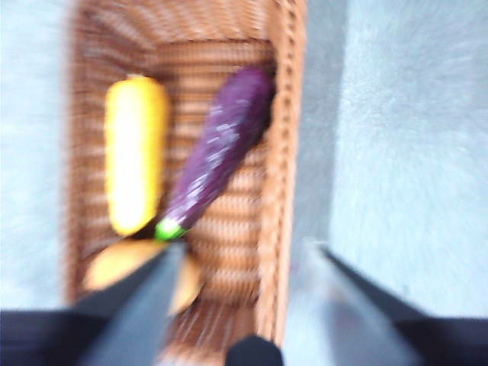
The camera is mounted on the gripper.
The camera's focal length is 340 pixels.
| the basket seen at column 281, row 152 left/right of gripper | Right |
